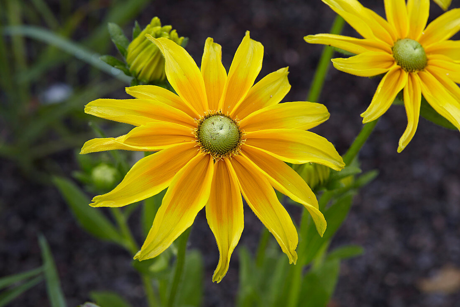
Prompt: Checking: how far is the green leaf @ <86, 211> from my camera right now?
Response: 37.5cm

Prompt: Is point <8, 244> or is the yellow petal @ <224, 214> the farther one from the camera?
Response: point <8, 244>

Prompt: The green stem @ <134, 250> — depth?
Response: 37.2cm

